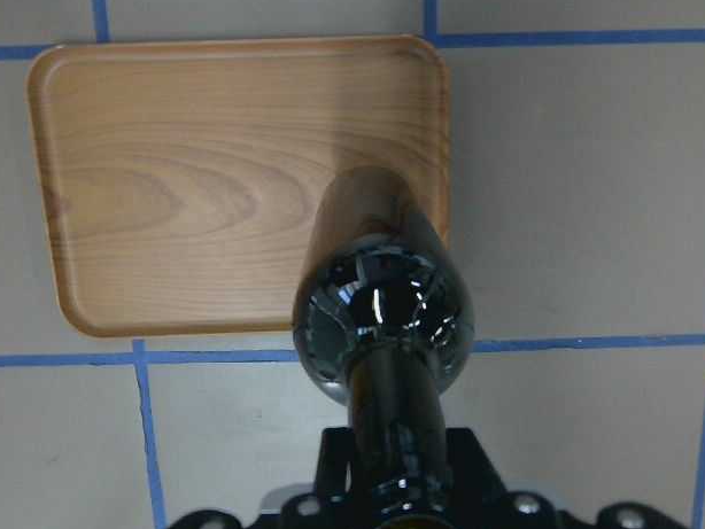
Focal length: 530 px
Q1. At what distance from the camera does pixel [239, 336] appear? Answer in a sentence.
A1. Seen from the camera, pixel [239, 336] lies at a depth of 42.6 centimeters.

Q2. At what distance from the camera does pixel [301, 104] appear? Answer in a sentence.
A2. Seen from the camera, pixel [301, 104] lies at a depth of 39.1 centimeters.

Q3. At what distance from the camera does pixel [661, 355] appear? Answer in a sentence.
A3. Seen from the camera, pixel [661, 355] lies at a depth of 43.6 centimeters.

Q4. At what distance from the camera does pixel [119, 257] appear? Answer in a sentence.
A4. Seen from the camera, pixel [119, 257] lies at a depth of 41.2 centimeters.

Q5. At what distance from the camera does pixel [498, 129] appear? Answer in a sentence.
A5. Seen from the camera, pixel [498, 129] lies at a depth of 39.8 centimeters.

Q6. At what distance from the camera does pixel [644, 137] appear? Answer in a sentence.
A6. Seen from the camera, pixel [644, 137] lies at a depth of 40.1 centimeters.

